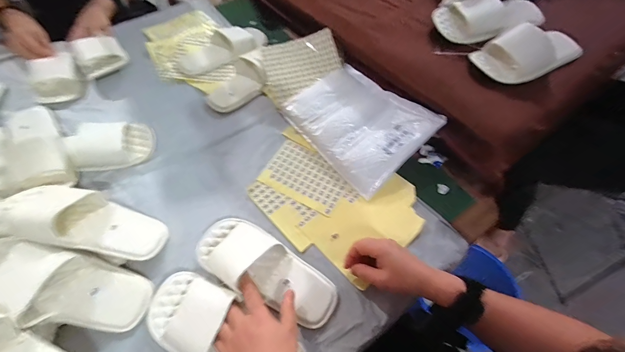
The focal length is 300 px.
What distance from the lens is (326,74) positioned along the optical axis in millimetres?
674

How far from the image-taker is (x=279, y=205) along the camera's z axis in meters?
0.540

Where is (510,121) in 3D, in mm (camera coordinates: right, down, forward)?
(391, -109, 586)

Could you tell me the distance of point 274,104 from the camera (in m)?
0.639

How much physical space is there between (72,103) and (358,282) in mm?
707

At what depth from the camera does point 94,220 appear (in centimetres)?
46.9

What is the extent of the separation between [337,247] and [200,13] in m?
0.757

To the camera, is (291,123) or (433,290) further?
(291,123)

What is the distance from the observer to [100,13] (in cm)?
80.6

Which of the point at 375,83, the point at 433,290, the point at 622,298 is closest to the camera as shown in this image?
the point at 433,290

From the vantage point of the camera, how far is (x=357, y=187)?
0.550 m

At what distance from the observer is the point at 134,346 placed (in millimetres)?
419

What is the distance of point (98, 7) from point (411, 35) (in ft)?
2.716

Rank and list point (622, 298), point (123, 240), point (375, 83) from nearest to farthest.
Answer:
1. point (123, 240)
2. point (375, 83)
3. point (622, 298)

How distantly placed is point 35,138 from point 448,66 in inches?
30.88

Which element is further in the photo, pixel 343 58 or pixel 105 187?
pixel 343 58

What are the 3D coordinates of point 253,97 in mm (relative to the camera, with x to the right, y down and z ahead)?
(-130, -174, 658)

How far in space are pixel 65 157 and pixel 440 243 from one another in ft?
2.275

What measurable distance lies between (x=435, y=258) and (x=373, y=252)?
14.9 cm

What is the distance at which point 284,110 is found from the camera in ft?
2.080

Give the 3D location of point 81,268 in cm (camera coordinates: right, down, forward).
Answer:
(-34.0, 13.5, 43.6)

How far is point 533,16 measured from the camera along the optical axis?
0.673 meters
